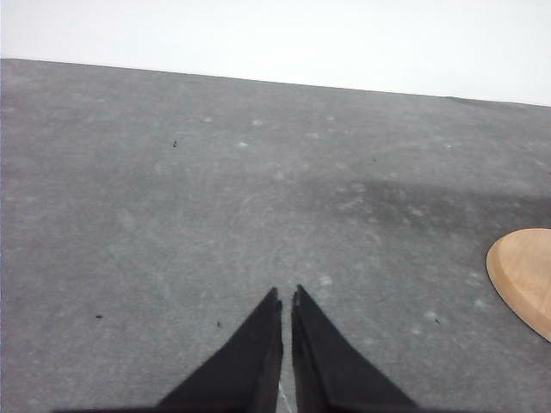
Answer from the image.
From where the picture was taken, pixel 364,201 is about 39.9 cm away.
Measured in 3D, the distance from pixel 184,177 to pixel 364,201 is 18.5 cm.
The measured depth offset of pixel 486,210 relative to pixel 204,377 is 33.3 cm.
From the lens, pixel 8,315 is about 23.9 cm away.
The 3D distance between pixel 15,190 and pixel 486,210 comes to 45.3 cm.
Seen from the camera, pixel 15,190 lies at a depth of 34.8 cm.
